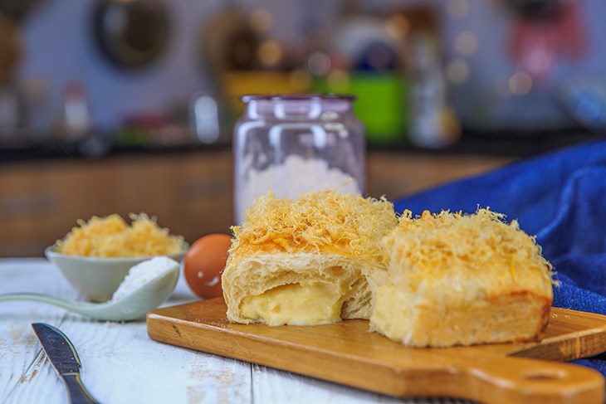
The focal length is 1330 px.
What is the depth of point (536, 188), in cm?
109.0
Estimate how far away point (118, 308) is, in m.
0.896
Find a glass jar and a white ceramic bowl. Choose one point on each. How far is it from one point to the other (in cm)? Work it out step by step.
Glass jar: at (296, 148), depth ≈ 101.7 cm
White ceramic bowl: at (97, 271), depth ≈ 93.8 cm
Gap in the image plane ≈ 16.7 cm
Depth gap = 101.7 - 93.8 = 7.9 cm
Distance = sqrt(gap in the image plane^2 + depth gap^2) = sqrt(16.7^2 + 7.9^2) = 18.5 cm
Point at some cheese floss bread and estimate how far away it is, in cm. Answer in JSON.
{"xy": [461, 282], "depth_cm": 76.6}
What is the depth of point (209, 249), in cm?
95.1
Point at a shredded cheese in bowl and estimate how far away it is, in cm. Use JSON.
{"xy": [119, 238], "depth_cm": 95.9}
